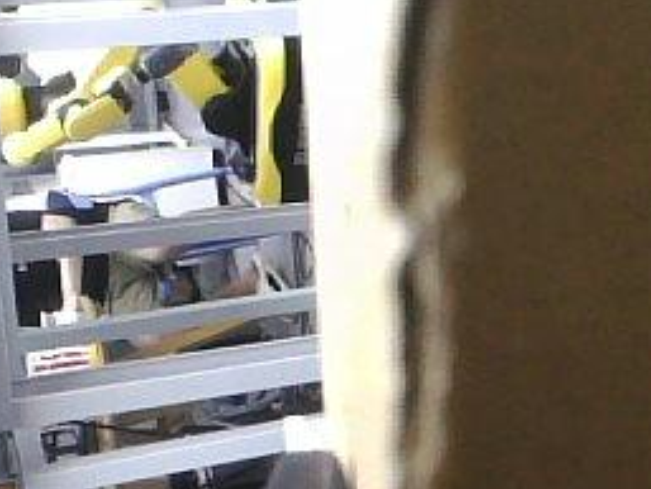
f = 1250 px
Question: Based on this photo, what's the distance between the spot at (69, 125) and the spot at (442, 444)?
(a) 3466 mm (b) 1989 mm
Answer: (a)

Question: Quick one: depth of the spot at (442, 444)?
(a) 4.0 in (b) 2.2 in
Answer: (a)

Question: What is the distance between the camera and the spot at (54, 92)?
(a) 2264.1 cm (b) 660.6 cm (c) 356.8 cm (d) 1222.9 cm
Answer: (c)

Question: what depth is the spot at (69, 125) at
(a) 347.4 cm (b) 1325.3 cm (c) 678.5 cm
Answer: (a)

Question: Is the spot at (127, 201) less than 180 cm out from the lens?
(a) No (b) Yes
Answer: (a)

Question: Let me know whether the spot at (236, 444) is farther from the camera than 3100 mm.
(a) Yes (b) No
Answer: (b)

